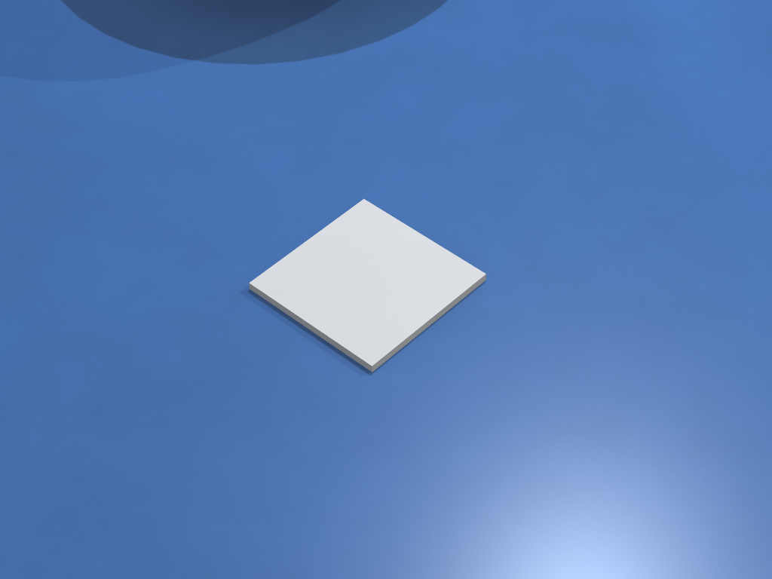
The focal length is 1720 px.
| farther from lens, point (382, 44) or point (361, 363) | point (382, 44) |
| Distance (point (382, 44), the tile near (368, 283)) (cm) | 14.6 |
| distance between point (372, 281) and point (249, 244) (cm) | 5.1 |
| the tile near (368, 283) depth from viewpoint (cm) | 61.9 |
